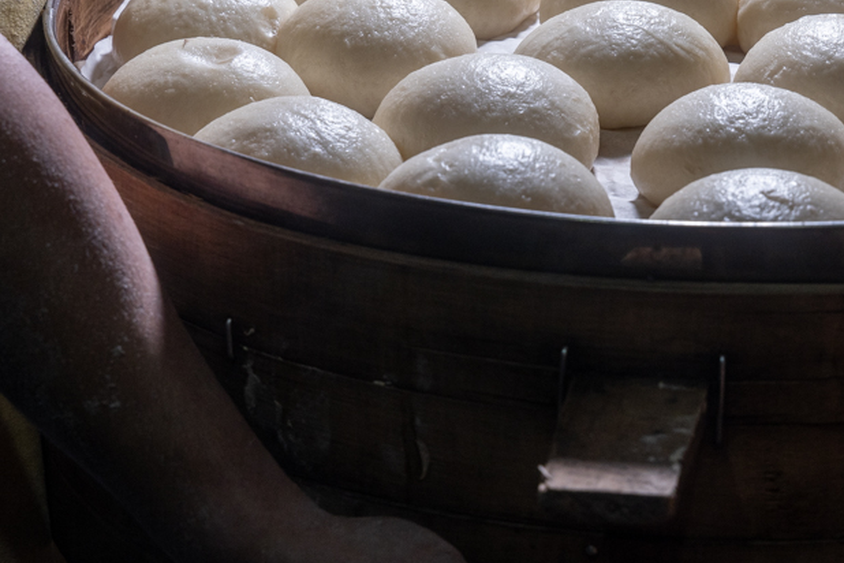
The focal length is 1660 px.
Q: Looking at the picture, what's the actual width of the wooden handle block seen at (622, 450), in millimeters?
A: I'd put it at 56 millimeters.
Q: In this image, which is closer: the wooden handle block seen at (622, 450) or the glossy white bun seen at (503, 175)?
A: Pretty sure it's the wooden handle block.
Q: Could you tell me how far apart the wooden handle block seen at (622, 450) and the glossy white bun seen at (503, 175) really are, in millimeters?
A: Estimated: 145 millimeters.
